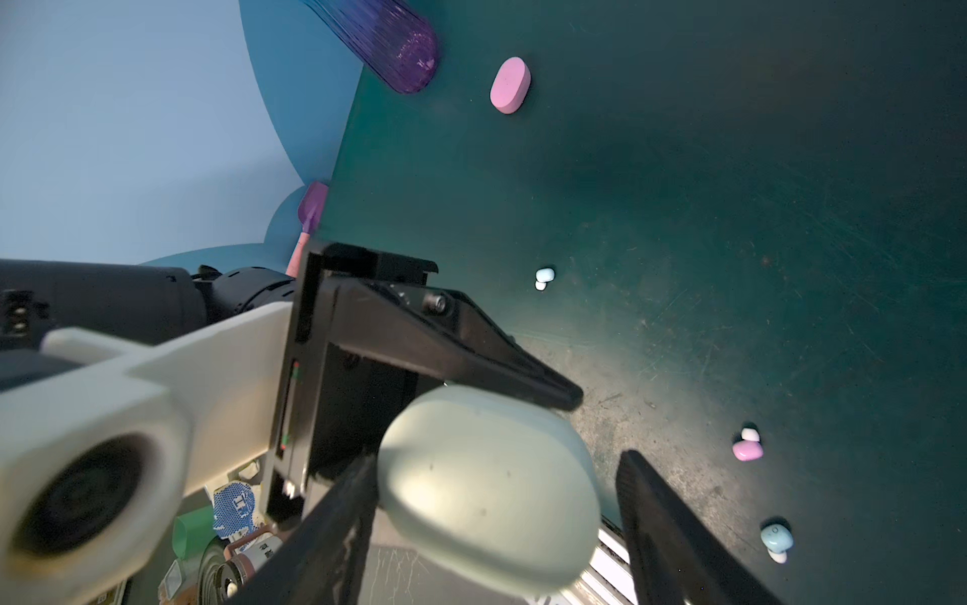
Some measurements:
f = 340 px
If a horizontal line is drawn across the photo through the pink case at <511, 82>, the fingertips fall below it.
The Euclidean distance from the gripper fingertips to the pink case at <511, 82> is 0.43m.
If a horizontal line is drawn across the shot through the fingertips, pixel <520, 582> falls below it.
